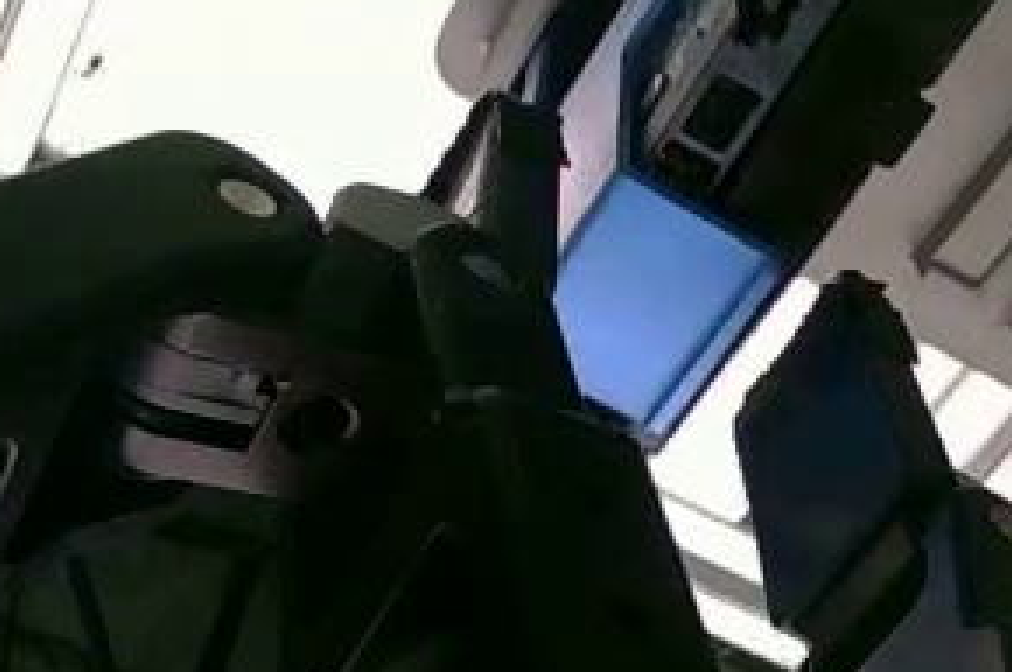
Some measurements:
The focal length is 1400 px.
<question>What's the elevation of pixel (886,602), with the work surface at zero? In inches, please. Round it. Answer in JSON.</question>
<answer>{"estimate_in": 8}</answer>
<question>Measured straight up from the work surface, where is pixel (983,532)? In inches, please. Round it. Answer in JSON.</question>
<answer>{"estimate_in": 8}</answer>
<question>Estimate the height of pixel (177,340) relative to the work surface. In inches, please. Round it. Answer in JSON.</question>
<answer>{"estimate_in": 8}</answer>
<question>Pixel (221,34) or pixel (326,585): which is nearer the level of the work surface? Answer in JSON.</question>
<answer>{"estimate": "pixel (221,34)"}</answer>
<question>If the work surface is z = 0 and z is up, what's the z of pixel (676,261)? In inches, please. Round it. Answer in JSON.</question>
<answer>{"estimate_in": 6}</answer>
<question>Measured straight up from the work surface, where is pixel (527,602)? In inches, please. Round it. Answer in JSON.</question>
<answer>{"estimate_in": 9}</answer>
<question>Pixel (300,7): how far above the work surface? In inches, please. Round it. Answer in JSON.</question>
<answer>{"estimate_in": 0}</answer>
